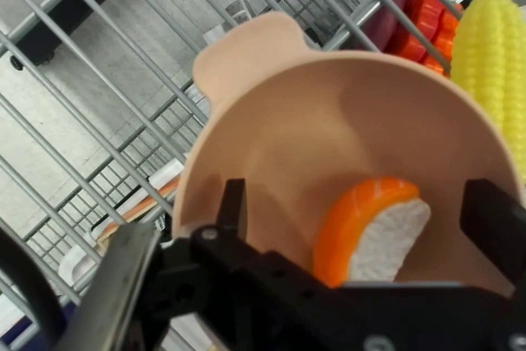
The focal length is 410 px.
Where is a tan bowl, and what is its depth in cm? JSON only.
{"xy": [330, 119], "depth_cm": 16.9}
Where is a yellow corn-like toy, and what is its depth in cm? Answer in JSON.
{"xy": [492, 50], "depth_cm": 16.1}
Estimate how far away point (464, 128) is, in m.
0.16
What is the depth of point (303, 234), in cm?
18.1
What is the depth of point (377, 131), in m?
0.17
